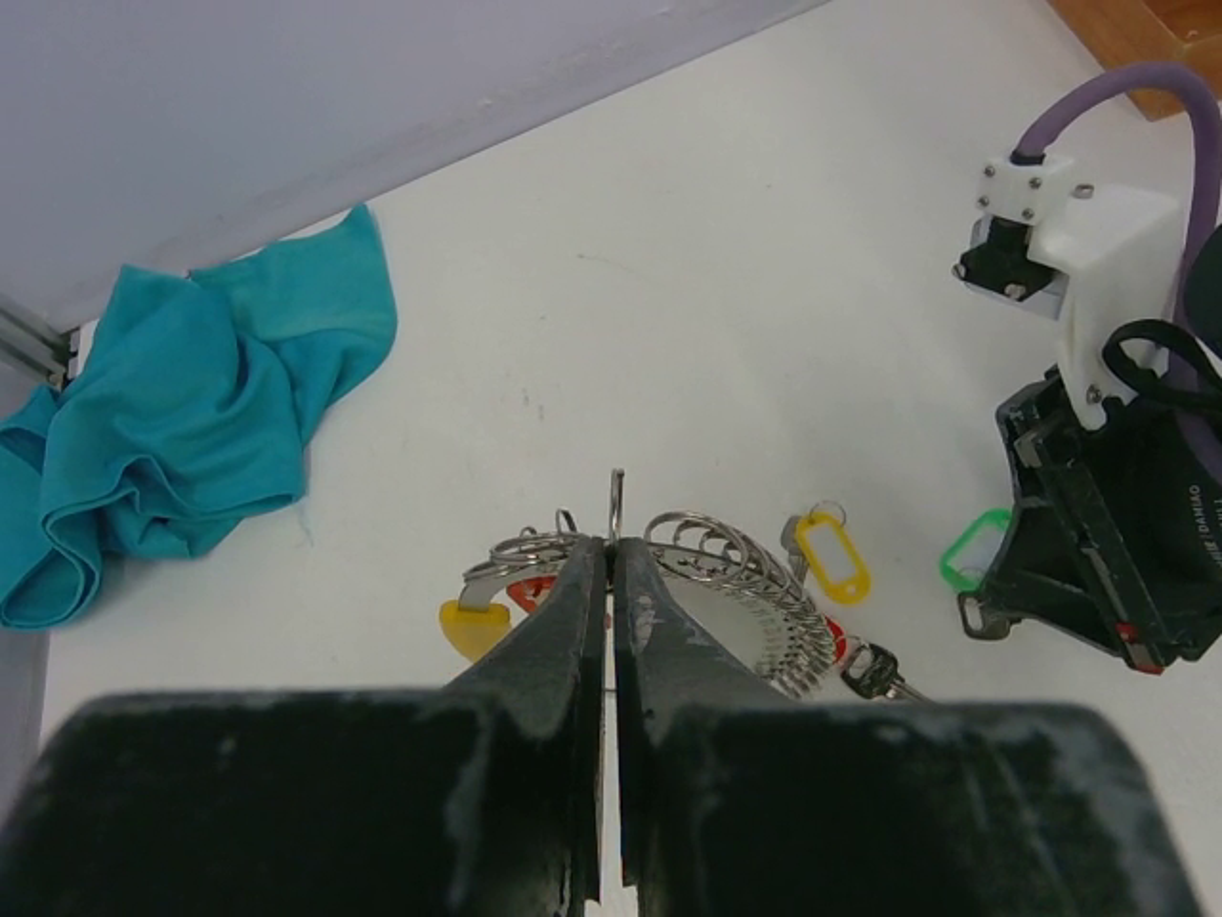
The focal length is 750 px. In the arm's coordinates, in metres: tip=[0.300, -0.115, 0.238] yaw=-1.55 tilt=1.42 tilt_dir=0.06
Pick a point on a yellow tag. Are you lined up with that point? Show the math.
Yellow tag: pixel (846, 591)
Spot straight below the gripper: (729, 744)
Offset right in the picture ≈ 0.061 m
Offset up in the picture ≈ 0.065 m
Picture right, in the arm's axes = (cos(yaw), sin(yaw)) = (cos(-1.55), sin(-1.55)) = (0.021, -1.000)
Picture up, in the arm's axes = (-sin(yaw), cos(yaw)) = (1.000, 0.021)
Move = offset right * picture right + offset up * picture up = 0.061 * (0.021, -1.000) + 0.065 * (1.000, 0.021) = (0.066, -0.060) m
Goal = tip + move = (0.300, -0.115) + (0.066, -0.060) = (0.366, -0.175) m
Distance to move = sqrt(0.066^2 + (-0.060)^2) = 0.089 m
Lined up (within 0.02 m)? 0.089 >= 0.02, so no
